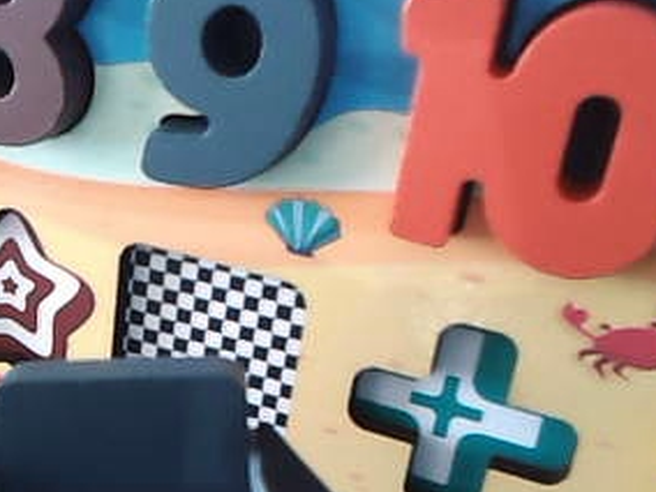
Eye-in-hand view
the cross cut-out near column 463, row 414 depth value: 176 mm
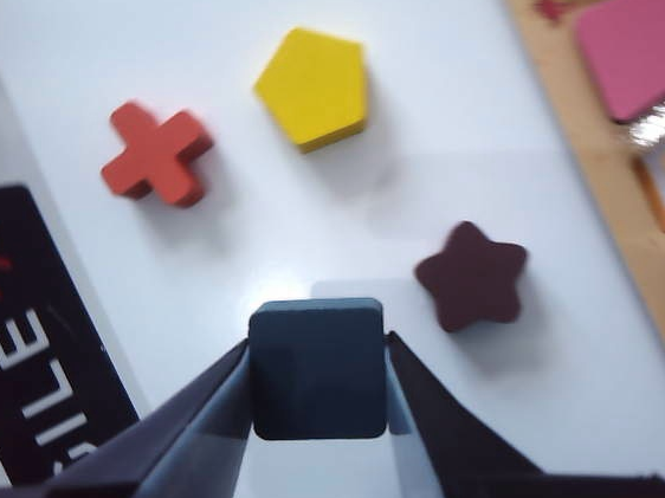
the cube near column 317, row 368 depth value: 110 mm
